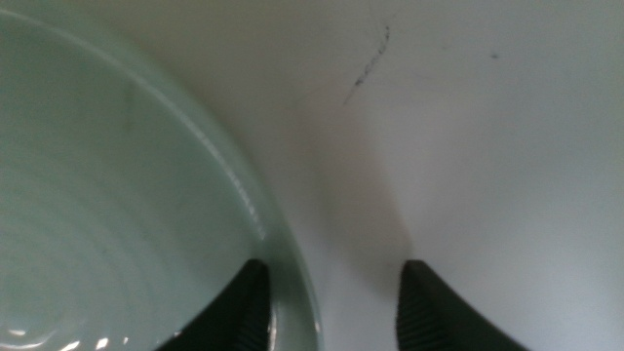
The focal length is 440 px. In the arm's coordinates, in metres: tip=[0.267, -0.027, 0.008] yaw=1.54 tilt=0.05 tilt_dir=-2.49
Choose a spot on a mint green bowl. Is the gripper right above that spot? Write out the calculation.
Mint green bowl: at (116, 195)
Where the gripper would land: (332, 283)
Error right in the image ≈ -0.056 m
Error up in the image ≈ 0.028 m
Image right, in the arm's axes = (cos(yaw), sin(yaw)) = (cos(1.54), sin(1.54)) = (0.031, 1.000)
Image up, in the arm's axes = (-sin(yaw), cos(yaw)) = (-1.000, 0.031)
Move = error right × image right + error up × image up = -0.056 × (0.031, 1.000) + 0.028 × (-1.000, 0.031) = (-0.030, -0.055) m
Goal = tip + move = (0.267, -0.027) + (-0.030, -0.055) = (0.237, -0.082) m
Length of the move = √((-0.030)² + (-0.055)²) = 0.063 m
Lined up (within 0.02 m)? 0.063 ≥ 0.02, so no
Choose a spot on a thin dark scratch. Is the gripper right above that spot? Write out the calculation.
Thin dark scratch: at (359, 82)
Where the gripper would land: (332, 283)
Error right in the image ≈ 0.006 m
Error up in the image ≈ 0.057 m
Image right, in the arm's axes = (cos(yaw), sin(yaw)) = (cos(1.54), sin(1.54)) = (0.031, 1.000)
Image up, in the arm's axes = (-sin(yaw), cos(yaw)) = (-1.000, 0.031)
Move = error right × image right + error up × image up = 0.006 × (0.031, 1.000) + 0.057 × (-1.000, 0.031) = (-0.057, 0.008) m
Goal = tip + move = (0.267, -0.027) + (-0.057, 0.008) = (0.210, -0.019) m
Length of the move = √((-0.057)² + 0.008²) = 0.058 m
Lined up (within 0.02 m)? 0.058 ≥ 0.02, so no
